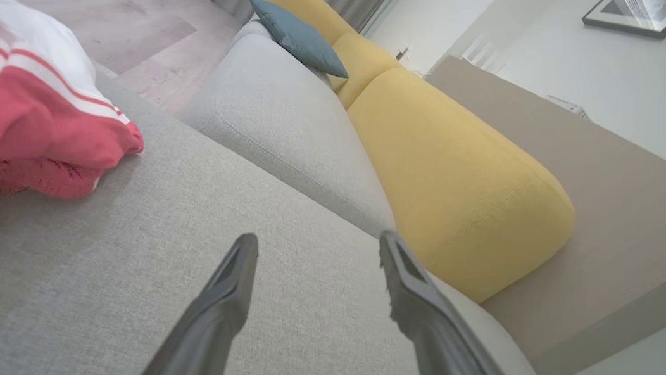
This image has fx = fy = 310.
How far does the camera sit from pixel <124, 189>? Reply in plain English. -> 24.2 cm, roughly.
Distance from camera to pixel <114, 351>: does it exceed 10 cm? Write 1 for yes and 0 for no. -> 1
How far does pixel <33, 81> lie from the point of view of this shot? Reply in plain English. -> 13.7 cm or so.
Compare the depth of pixel <640, 100> and pixel <360, 309>; which is closer to the camera? Reply in plain English. -> Looks like pixel <360, 309>.
What distance is pixel <506, 117> from the camera at? Reply in plain English. -> The camera is 124.3 cm from pixel <506, 117>.
Give me the range from the camera to pixel <173, 102>. Reply in plain English. -> Somewhere near 118.4 cm.
Give the 3D distance separating pixel <640, 100> and pixel <360, 309>. Reply in plain English. -> Looks like 143.5 cm.
What is the true 3D distance from pixel <506, 117> to pixel <114, 351>? Reply in plain English. -> I'd say 139.2 cm.
